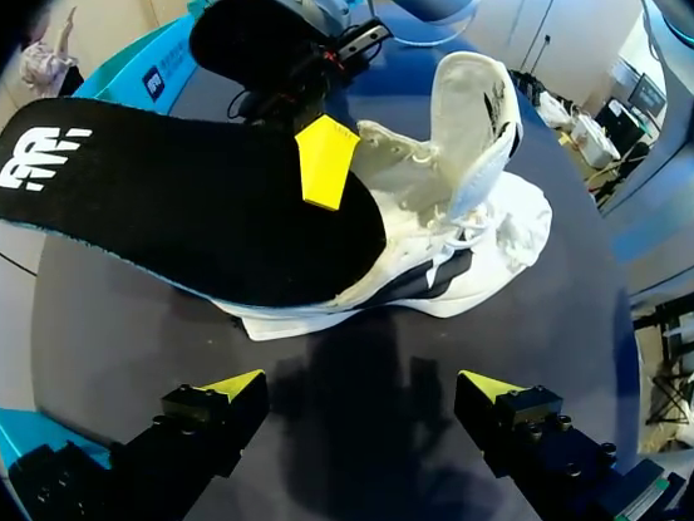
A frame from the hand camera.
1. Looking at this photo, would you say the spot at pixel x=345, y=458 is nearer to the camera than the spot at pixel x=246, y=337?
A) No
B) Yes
B) Yes
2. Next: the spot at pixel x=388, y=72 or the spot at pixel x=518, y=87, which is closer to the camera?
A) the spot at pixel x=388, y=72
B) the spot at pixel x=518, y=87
A) the spot at pixel x=388, y=72
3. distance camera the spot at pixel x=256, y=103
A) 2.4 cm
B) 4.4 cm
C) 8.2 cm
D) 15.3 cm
D) 15.3 cm
